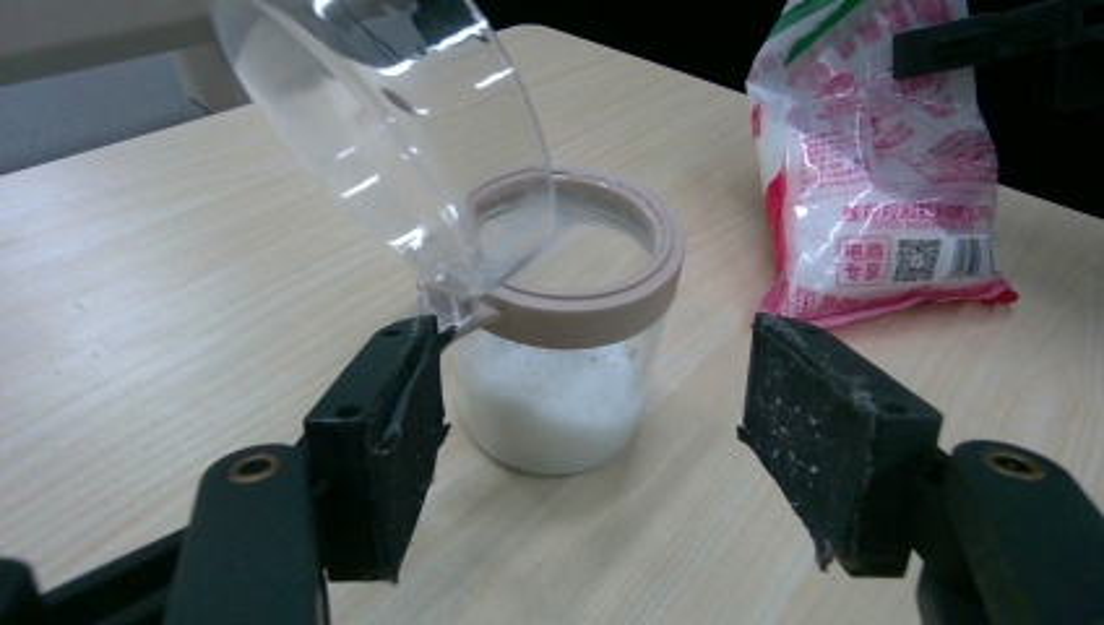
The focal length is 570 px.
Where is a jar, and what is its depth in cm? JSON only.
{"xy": [545, 397], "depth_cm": 18.8}
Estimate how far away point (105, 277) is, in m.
0.29
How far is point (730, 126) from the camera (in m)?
0.46
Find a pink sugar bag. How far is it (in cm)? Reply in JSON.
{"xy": [876, 149], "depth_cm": 29.8}
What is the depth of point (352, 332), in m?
0.27
